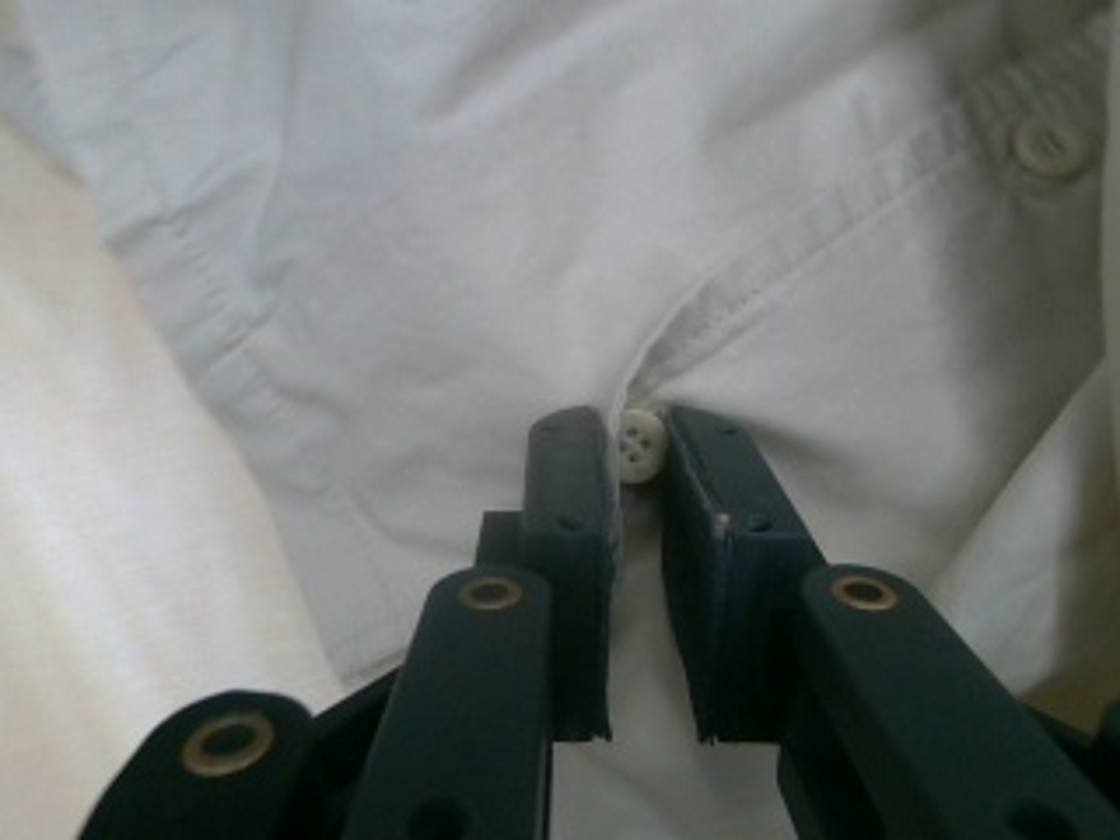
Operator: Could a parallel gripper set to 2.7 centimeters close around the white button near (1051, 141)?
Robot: Yes
